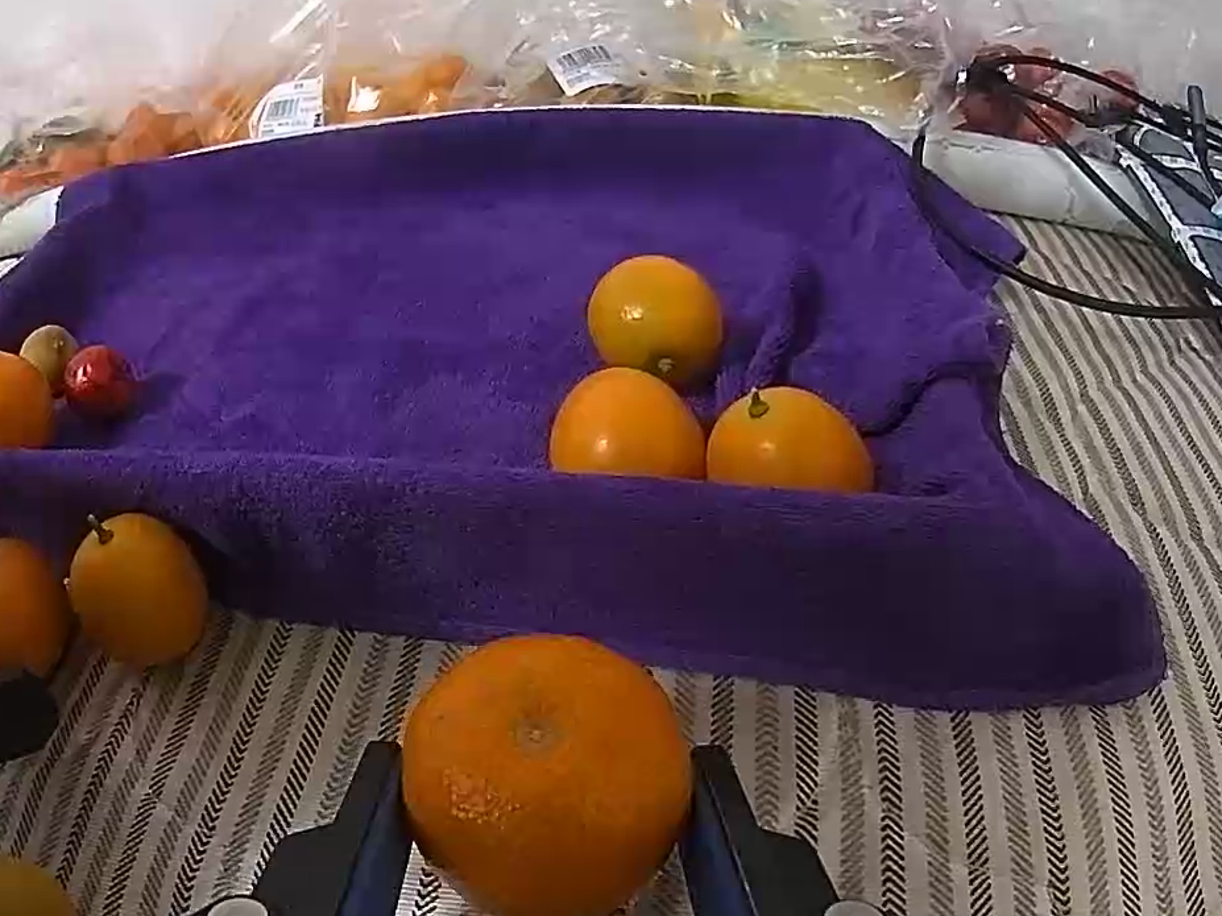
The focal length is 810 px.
How wide is the large orange at x=547, y=761 from the gripper's point of view? (in centimetres)
~3.9 cm

Say which is nearer to the lens: the purple towel at x=349, y=332 or the large orange at x=547, y=761.
the large orange

